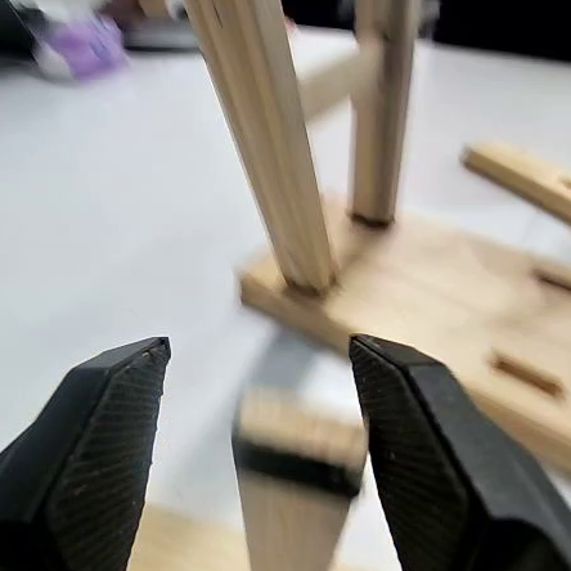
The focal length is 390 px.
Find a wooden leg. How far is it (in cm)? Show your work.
Pixel: (301, 459)
Edges: (240, 492), (345, 520)
Apparent size = √((345 - 240)² + (520 - 492)²) = 109 px
Real size ≈ 2.2 cm
Distance from the camera = focal length · real size / apparent size = 390 · 2.2 / 109 = 7.9 cm
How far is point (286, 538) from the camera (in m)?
0.092
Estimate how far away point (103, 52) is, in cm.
66.8
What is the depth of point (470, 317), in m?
0.240
